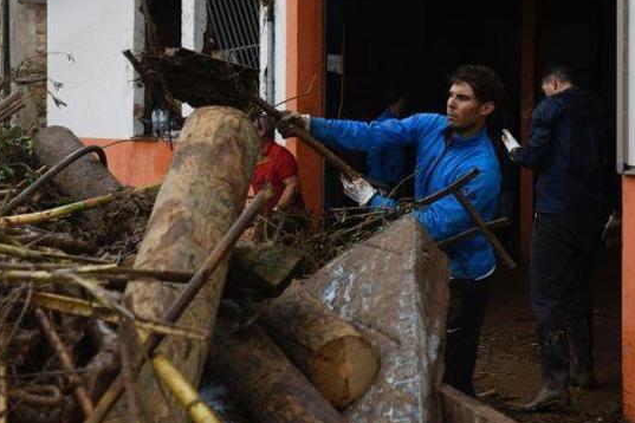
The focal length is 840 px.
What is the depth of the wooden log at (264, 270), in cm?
252.0
